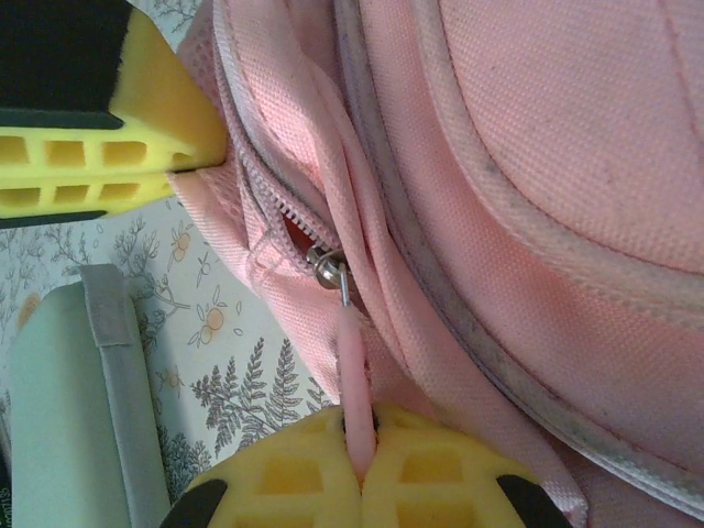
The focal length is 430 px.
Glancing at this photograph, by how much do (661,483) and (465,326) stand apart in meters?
0.054

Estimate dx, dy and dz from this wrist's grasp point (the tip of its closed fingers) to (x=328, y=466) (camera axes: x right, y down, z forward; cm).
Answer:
(-0.5, -0.3, -2.6)

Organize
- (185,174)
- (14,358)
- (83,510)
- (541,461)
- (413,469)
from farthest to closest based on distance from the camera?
1. (14,358)
2. (83,510)
3. (185,174)
4. (541,461)
5. (413,469)

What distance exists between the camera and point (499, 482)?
0.061 meters

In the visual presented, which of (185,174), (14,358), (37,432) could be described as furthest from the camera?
(14,358)

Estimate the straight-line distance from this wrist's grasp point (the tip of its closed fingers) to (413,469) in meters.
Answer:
0.025

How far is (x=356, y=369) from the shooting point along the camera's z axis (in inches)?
3.36

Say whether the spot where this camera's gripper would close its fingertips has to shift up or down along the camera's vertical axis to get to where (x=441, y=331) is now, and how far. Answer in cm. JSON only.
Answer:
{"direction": "up", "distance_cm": 2.0}

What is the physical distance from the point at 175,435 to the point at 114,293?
88mm

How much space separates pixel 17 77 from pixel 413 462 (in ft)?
0.338

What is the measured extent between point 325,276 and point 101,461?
6.54 inches

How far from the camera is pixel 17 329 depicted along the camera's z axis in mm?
350

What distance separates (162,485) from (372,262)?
182mm

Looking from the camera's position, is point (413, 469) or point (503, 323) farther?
point (503, 323)

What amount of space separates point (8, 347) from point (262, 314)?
287 millimetres

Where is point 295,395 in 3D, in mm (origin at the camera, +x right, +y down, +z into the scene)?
(-26, 58, 189)

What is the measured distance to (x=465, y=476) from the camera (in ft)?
0.211

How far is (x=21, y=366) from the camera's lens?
23.3 centimetres

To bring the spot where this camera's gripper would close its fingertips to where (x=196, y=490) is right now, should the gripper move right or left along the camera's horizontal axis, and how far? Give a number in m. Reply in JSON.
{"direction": "left", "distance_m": 0.024}

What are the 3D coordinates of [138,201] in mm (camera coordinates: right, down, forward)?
(-65, -18, 127)

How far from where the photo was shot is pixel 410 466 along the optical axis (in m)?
0.070

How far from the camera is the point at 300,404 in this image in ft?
0.611

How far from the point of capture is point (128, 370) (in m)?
0.226

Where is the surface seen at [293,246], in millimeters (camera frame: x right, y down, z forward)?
(-15, -4, 107)

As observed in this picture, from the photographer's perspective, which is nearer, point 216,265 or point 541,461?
point 541,461

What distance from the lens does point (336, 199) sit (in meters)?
0.099

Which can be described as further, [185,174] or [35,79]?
[185,174]
